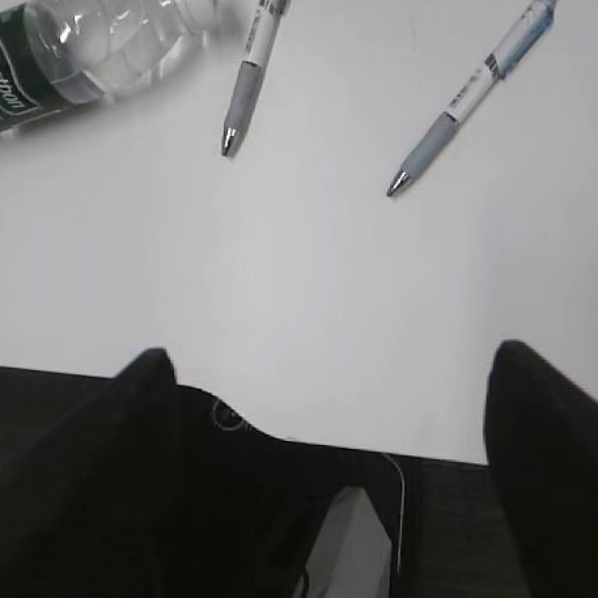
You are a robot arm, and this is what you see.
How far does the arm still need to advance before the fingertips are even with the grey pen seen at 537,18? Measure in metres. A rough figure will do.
0.26
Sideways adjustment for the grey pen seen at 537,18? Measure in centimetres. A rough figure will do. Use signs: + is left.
-11
